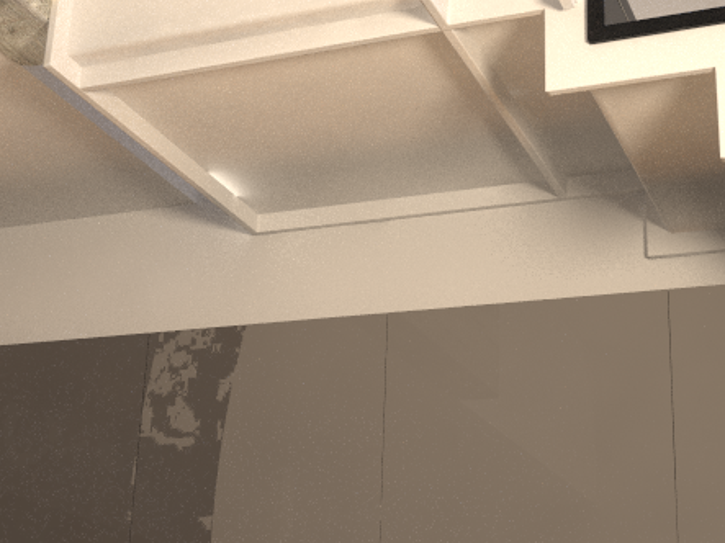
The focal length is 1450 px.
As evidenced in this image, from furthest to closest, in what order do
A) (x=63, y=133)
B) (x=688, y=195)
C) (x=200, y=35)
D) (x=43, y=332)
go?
(x=43, y=332) > (x=63, y=133) > (x=688, y=195) > (x=200, y=35)

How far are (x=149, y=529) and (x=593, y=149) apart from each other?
4.35ft

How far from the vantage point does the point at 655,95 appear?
272cm

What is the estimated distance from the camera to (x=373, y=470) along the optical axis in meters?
3.08

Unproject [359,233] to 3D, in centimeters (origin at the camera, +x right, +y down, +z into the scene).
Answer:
(-1, -10, 371)

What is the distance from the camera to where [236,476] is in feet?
10.5

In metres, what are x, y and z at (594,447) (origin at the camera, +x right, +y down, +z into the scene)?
(0.46, 0.35, 2.92)

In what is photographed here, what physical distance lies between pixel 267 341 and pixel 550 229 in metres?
0.75

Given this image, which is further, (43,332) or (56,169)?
(43,332)

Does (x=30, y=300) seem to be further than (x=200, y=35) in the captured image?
Yes

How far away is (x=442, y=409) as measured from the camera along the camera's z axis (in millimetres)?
3068

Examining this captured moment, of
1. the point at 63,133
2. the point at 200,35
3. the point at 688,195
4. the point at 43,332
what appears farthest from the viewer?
the point at 43,332

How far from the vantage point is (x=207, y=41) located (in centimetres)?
293

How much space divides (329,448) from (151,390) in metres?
0.49

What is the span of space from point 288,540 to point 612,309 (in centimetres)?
84

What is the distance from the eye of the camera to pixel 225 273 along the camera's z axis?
3.82 metres

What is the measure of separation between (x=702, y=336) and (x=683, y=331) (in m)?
0.04

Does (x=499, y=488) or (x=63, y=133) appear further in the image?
(x=63, y=133)

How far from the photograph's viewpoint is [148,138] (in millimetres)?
3295

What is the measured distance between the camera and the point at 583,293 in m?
3.42

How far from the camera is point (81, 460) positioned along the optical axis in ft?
11.0

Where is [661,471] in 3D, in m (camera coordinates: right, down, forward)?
(0.57, 0.39, 2.86)

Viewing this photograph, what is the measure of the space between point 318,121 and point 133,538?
1.03 meters
